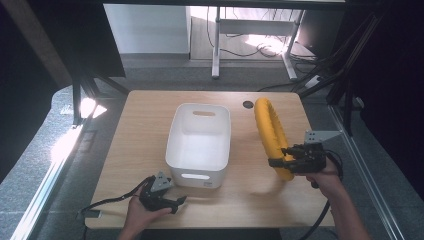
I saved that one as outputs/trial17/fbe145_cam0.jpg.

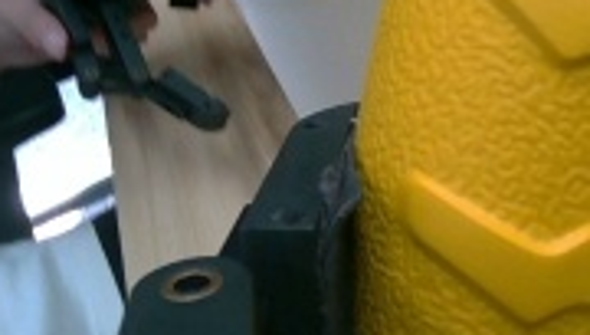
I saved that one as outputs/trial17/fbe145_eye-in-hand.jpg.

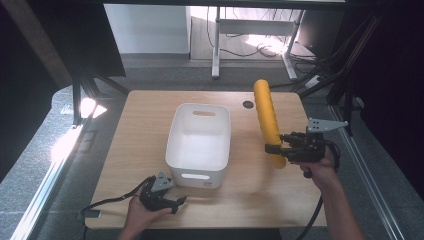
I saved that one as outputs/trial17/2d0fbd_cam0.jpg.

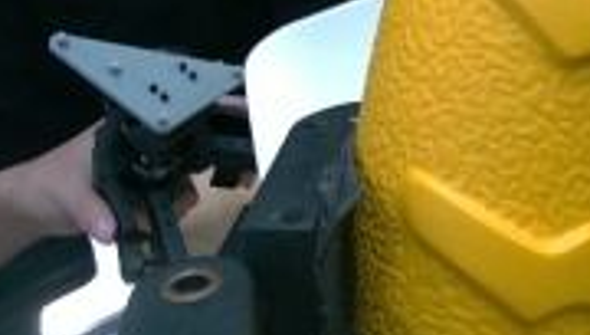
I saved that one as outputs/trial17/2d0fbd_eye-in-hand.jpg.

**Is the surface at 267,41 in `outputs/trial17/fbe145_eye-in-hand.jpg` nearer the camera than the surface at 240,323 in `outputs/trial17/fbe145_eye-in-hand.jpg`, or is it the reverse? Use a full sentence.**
Of the surface at 267,41 in `outputs/trial17/fbe145_eye-in-hand.jpg` and the surface at 240,323 in `outputs/trial17/fbe145_eye-in-hand.jpg`, the one in front from the camera's view is the surface at 240,323 in `outputs/trial17/fbe145_eye-in-hand.jpg`.

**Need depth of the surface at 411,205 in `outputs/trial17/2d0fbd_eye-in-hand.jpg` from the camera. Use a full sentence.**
The surface at 411,205 in `outputs/trial17/2d0fbd_eye-in-hand.jpg` appears at a camera distance of 0.077m.

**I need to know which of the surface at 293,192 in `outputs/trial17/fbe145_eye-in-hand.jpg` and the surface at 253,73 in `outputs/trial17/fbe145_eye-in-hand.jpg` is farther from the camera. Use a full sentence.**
As for the surface at 293,192 in `outputs/trial17/fbe145_eye-in-hand.jpg` and the surface at 253,73 in `outputs/trial17/fbe145_eye-in-hand.jpg`, the farther away is the surface at 253,73 in `outputs/trial17/fbe145_eye-in-hand.jpg`.

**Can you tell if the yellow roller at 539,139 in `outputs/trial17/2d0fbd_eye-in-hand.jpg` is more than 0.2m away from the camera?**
No

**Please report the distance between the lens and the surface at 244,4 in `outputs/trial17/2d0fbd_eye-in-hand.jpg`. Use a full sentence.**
The surface at 244,4 in `outputs/trial17/2d0fbd_eye-in-hand.jpg` lies at roughly 1.377m from the camera.

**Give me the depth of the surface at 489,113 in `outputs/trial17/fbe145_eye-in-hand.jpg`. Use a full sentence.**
From the lens, the surface at 489,113 in `outputs/trial17/fbe145_eye-in-hand.jpg` is about 0.070m away.

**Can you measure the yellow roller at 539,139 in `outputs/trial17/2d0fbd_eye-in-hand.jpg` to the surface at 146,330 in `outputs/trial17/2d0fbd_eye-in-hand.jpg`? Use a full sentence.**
The vector from the yellow roller at 539,139 in `outputs/trial17/2d0fbd_eye-in-hand.jpg` to the surface at 146,330 in `outputs/trial17/2d0fbd_eye-in-hand.jpg` has a length of 0.042m.

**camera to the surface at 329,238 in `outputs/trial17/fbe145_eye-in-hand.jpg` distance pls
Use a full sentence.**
Measured from the camera, the surface at 329,238 in `outputs/trial17/fbe145_eye-in-hand.jpg` is 0.074m away.

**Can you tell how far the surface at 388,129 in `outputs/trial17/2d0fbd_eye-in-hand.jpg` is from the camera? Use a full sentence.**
The z-distance from the camera to the surface at 388,129 in `outputs/trial17/2d0fbd_eye-in-hand.jpg` is 0.080m.

